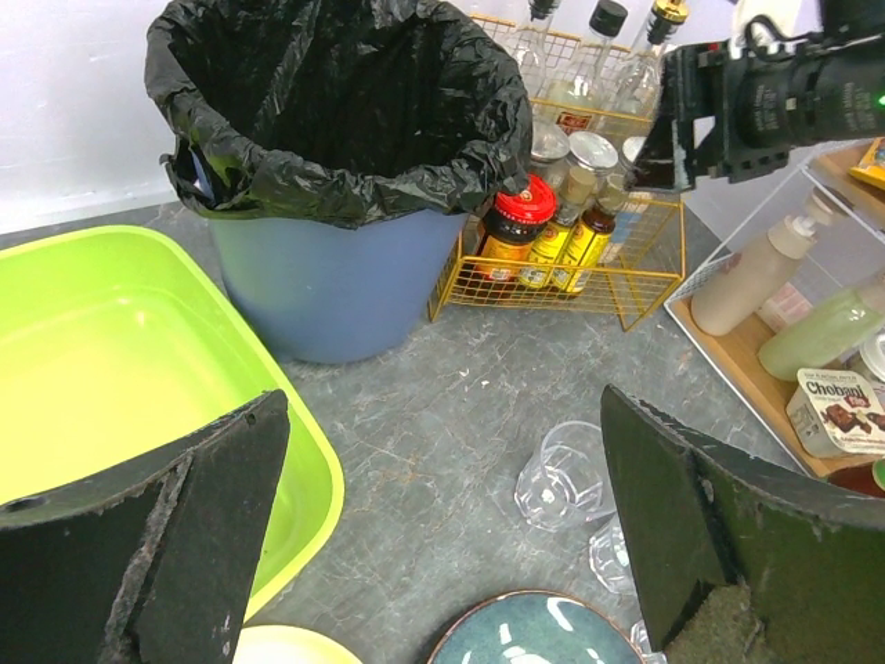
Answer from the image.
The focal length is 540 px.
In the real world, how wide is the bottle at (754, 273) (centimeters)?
Around 6.0 cm
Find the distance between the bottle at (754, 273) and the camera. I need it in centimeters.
Around 61.7 cm
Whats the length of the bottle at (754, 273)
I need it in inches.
Around 8.1 in
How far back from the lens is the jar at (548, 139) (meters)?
Around 0.534 m
